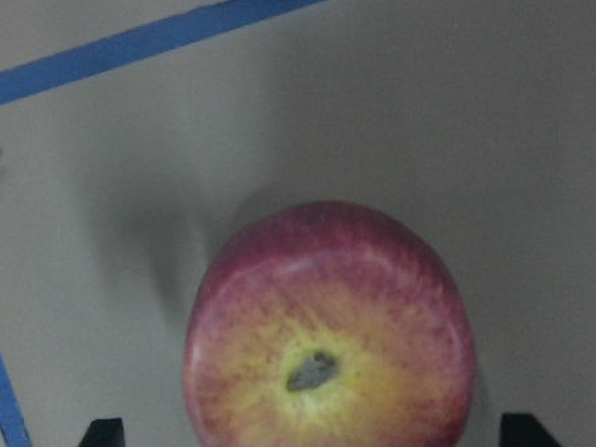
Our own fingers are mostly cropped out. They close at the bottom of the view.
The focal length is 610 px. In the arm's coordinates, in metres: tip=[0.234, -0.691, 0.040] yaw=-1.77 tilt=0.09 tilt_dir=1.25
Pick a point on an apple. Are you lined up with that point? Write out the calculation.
Apple: at (330, 354)
Spot straight below the gripper: (308, 430)
Error right in the image ≈ 0.006 m
Error up in the image ≈ 0.021 m
Image right, in the arm's axes = (cos(yaw), sin(yaw)) = (cos(-1.77), sin(-1.77)) = (-0.198, -0.980)
Image up, in the arm's axes = (-sin(yaw), cos(yaw)) = (0.980, -0.198)
Move = error right × image right + error up × image up = 0.006 × (-0.198, -0.980) + 0.021 × (0.980, -0.198) = (0.019, -0.010) m
New position = tip + move = (0.234, -0.691) + (0.019, -0.010) = (0.253, -0.701) m
Distance to move = √(0.019² + (-0.010)²) = 0.021 m
Lined up (within 0.02 m)? 0.021 ≥ 0.02, so no
